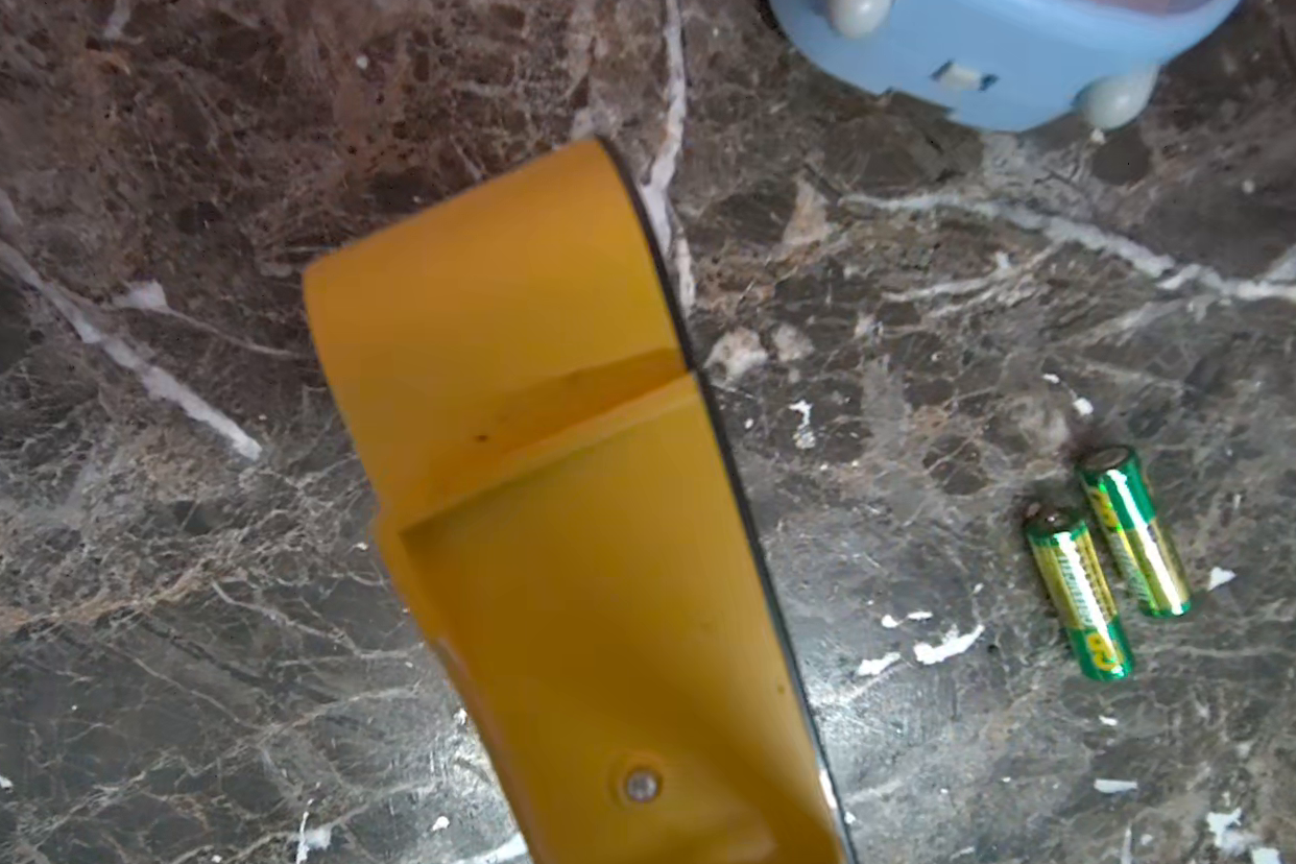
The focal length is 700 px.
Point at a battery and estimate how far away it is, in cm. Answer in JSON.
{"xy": [1056, 528], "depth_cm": 19.0}
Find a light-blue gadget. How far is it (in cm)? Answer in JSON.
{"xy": [938, 16], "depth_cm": 13.2}
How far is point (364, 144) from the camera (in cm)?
16.5
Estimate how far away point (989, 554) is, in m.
0.20
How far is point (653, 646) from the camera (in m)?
0.08
